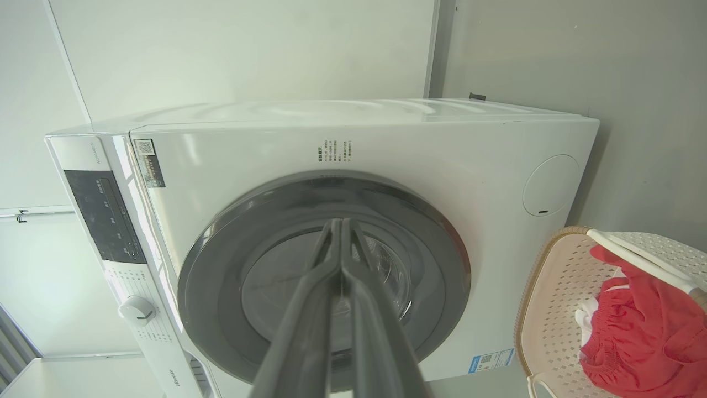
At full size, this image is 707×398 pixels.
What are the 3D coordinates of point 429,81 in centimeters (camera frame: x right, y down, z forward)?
(26.5, -49.4, 95.5)

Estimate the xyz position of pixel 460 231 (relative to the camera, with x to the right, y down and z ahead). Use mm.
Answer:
(182, 16, 466)

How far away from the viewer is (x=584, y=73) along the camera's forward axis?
477 millimetres

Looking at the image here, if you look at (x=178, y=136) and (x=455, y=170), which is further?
(x=455, y=170)

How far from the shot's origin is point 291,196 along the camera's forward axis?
37.9 cm

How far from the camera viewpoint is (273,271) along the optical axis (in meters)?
0.477

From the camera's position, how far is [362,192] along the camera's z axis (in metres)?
0.391

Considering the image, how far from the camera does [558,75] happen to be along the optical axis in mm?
532

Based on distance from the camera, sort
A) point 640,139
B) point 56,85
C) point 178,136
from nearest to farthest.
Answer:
point 178,136, point 640,139, point 56,85

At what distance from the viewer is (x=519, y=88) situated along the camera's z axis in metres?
0.638

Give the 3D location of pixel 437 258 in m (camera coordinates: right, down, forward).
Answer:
(0.137, 0.060, 0.453)

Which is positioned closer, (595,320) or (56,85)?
(595,320)

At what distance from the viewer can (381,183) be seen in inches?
15.27

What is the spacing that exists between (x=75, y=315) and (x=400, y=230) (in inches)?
62.95

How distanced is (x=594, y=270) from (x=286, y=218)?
1.559 ft

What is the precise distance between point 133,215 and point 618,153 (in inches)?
30.65

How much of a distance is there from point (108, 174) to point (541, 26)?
0.859 metres

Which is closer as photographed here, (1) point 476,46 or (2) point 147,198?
(2) point 147,198

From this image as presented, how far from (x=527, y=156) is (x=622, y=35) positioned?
246 mm

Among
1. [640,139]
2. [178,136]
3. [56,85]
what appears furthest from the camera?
[56,85]

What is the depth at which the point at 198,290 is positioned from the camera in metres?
0.420

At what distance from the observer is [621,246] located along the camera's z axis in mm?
279

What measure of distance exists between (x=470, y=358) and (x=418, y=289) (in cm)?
29.3
